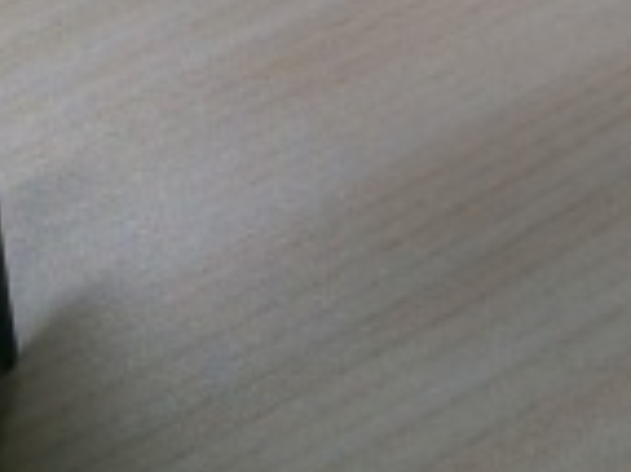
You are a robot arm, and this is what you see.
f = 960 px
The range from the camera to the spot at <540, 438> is 10 cm.
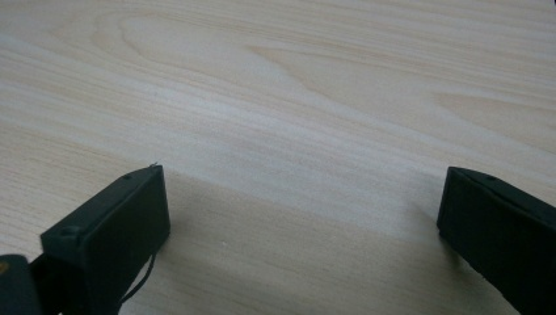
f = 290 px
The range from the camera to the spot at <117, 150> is 11 cm.
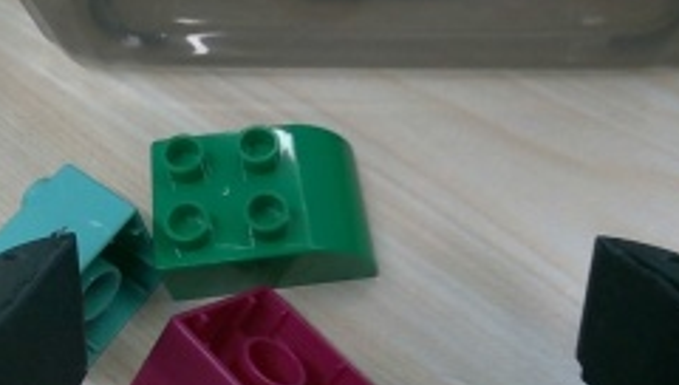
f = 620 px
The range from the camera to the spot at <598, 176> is 16 cm.
